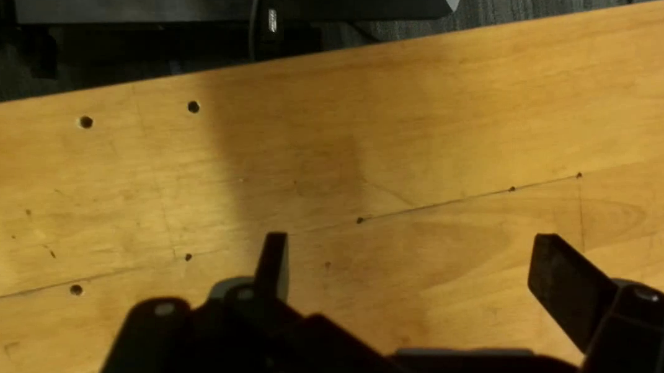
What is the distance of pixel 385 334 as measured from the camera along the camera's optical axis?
41.5 centimetres

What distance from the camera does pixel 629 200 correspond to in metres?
0.44

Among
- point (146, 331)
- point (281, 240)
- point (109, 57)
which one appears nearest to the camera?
point (146, 331)

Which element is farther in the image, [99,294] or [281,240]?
[99,294]

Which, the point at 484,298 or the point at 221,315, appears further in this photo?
the point at 484,298

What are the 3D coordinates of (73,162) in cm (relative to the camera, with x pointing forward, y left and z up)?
(34.3, 19.7, 1.9)

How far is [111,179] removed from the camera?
351 millimetres

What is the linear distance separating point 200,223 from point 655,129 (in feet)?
1.40

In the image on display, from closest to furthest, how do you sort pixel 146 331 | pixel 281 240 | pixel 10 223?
pixel 146 331 → pixel 281 240 → pixel 10 223

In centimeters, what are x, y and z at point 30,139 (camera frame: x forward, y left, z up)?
(33.5, 22.4, 3.5)

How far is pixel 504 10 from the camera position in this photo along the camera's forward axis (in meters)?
1.23

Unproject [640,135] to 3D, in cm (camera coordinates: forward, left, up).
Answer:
(43.4, -29.1, 4.8)

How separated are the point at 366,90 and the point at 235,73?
10.8 centimetres

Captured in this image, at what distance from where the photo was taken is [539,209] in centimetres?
42.6

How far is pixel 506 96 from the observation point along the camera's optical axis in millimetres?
405

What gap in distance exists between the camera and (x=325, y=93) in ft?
1.22

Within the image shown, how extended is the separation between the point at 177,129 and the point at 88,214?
0.312 ft

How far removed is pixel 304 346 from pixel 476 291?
0.37 meters

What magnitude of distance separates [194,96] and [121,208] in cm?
10.5

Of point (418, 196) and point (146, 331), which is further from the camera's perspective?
point (418, 196)

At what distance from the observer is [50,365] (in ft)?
1.19

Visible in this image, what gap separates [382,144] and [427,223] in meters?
0.08

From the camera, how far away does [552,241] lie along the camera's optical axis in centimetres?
15.0
